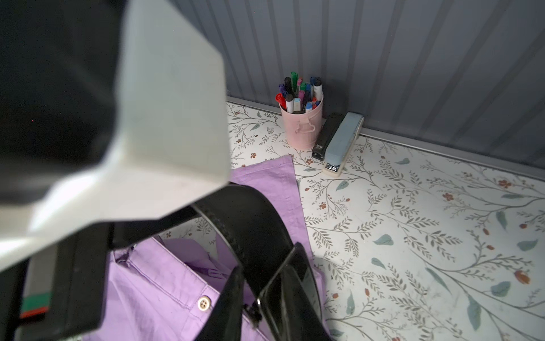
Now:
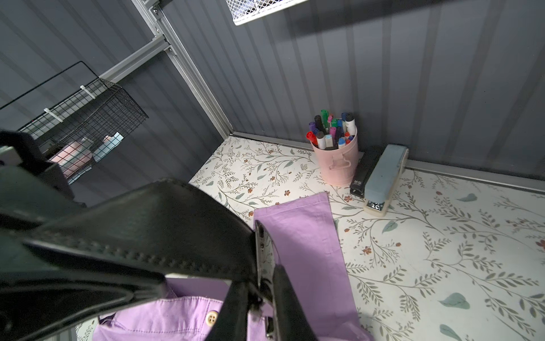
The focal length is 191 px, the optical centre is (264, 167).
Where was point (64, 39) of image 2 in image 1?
out of view
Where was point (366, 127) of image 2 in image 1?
[331, 95]
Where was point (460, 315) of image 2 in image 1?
[386, 250]
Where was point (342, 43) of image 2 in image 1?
[317, 1]
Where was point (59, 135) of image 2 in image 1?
out of view
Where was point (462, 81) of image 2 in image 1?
[414, 57]
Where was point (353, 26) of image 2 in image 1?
out of view
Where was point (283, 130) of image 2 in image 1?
[250, 92]
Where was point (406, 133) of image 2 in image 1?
[364, 103]
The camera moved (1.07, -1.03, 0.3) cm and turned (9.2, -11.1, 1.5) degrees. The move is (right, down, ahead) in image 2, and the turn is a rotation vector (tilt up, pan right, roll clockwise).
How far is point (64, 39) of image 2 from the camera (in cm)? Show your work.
Match in image 1: out of view, so can't triangulate
Depth by eye ~ 46.3 cm
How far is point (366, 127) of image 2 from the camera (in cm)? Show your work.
Match in image 1: (331, 95)
Lens distortion: small
Without the rotation = (331, 95) rotated by (-9.2, 11.1, -1.5) degrees = (370, 121)
Parallax in y = 121 - 127 = -6 px, too small to triangulate
Depth by eye ~ 45.4 cm
